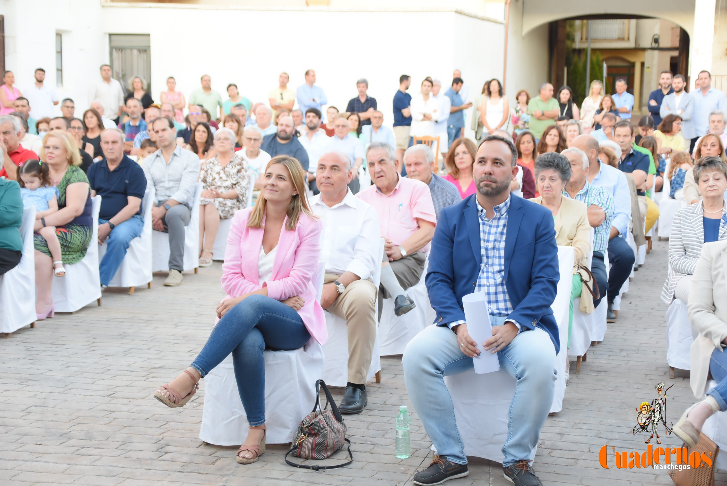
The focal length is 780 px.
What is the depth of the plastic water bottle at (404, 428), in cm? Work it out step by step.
Opposite edges: (403, 405), (403, 458)
Actual span ≈ 25.6 cm
Apparent span = 458 − 405 = 53 px
Depth = focal length × actual span / apparent span = 780 × 25.6 / 53 = 376.8 cm
